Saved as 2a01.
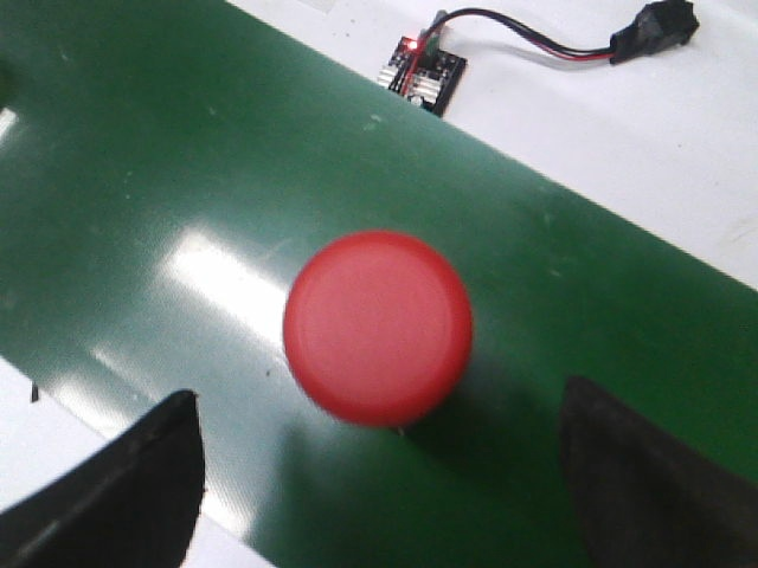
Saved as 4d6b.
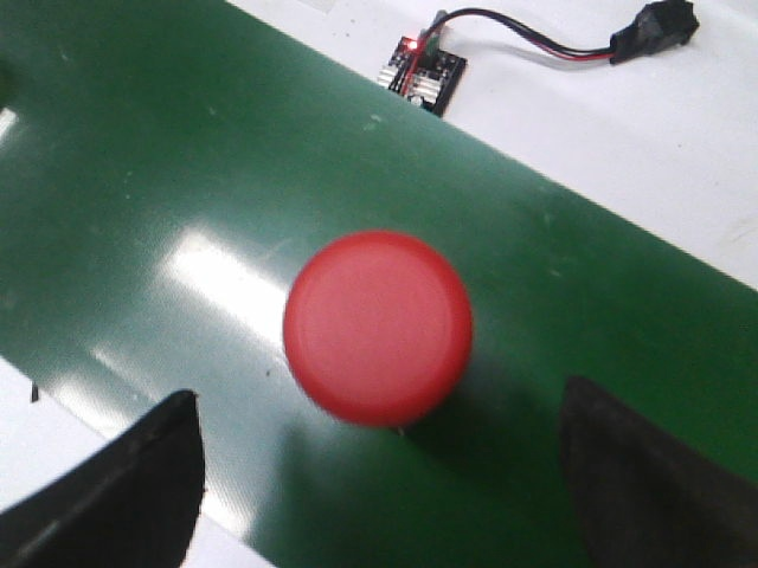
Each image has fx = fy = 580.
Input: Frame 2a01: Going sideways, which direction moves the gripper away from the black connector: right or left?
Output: left
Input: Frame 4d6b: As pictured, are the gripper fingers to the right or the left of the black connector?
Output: left
